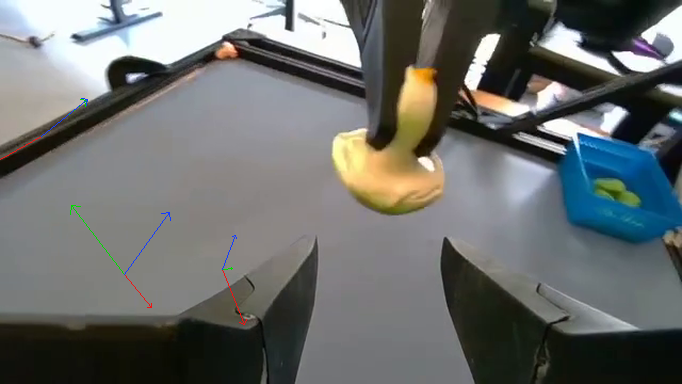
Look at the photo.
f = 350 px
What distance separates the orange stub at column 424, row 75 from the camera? 0.080 m.
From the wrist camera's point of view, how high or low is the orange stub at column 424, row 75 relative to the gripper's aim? Up by 0.054 m.
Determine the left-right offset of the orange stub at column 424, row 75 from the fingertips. Right by 0.009 m.
